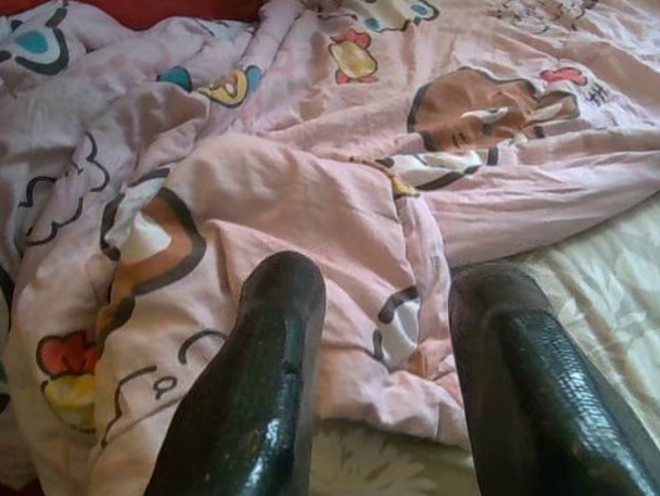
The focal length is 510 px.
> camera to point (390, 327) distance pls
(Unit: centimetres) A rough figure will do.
35 cm.
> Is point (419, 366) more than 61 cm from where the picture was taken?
no
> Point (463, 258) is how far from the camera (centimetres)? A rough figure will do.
Approximately 45 cm.
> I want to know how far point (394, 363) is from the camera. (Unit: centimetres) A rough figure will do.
It's roughly 35 cm from the lens.
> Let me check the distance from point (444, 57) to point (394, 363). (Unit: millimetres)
Estimated: 504 mm.
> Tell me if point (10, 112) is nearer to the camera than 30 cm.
no
